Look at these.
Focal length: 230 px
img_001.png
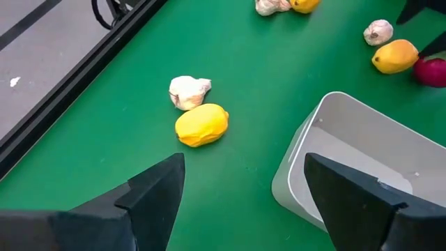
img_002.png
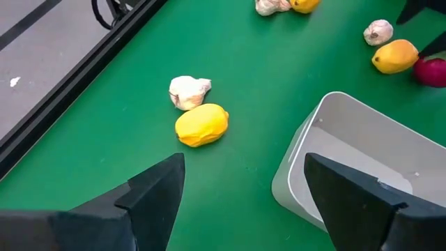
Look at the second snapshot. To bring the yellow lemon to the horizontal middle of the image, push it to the left.
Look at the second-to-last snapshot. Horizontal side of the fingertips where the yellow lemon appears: right
